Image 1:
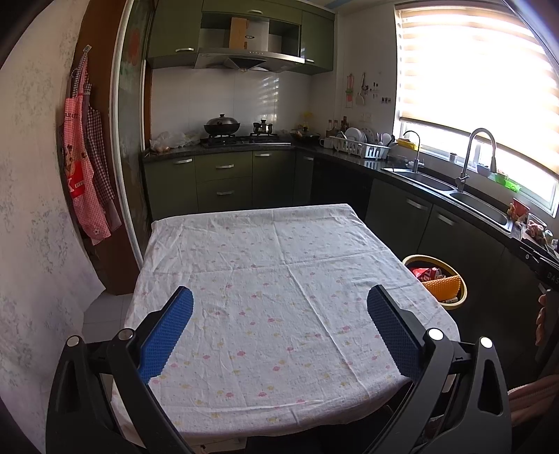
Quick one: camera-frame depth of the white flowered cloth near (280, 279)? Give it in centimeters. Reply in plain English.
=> The depth is 40.9 cm.
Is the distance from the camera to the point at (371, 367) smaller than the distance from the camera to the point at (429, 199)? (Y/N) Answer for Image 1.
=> Y.
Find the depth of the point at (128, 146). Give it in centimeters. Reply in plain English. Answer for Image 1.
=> I'd estimate 101.6 cm.
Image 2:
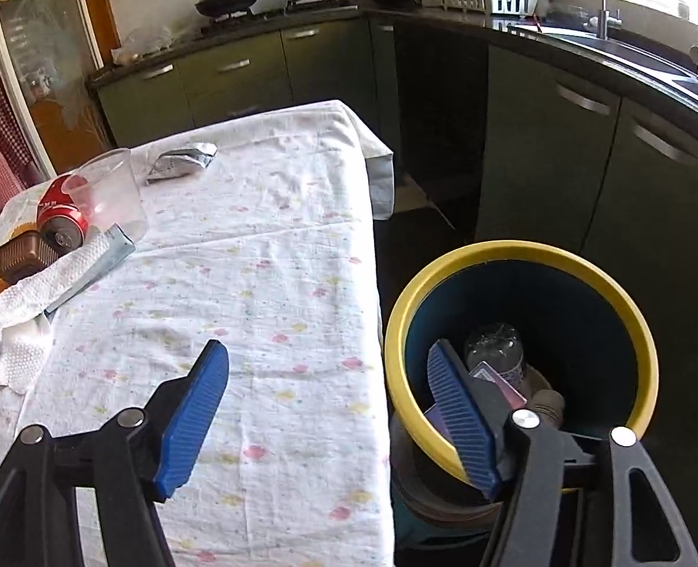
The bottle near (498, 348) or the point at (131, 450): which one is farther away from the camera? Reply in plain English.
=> The bottle near (498, 348), it's more distant.
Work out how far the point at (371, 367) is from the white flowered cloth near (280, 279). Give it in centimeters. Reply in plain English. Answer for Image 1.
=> Best guess: 23.5 cm.
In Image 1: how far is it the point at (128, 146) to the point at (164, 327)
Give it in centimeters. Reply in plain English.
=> roughly 139.4 cm
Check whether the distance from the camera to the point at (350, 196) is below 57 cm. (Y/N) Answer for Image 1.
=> N.
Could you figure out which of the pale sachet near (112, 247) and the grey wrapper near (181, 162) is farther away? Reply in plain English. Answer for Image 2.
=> The more distant is the grey wrapper.
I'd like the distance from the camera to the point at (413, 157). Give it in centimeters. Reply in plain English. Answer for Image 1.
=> Estimated at 128.5 cm.
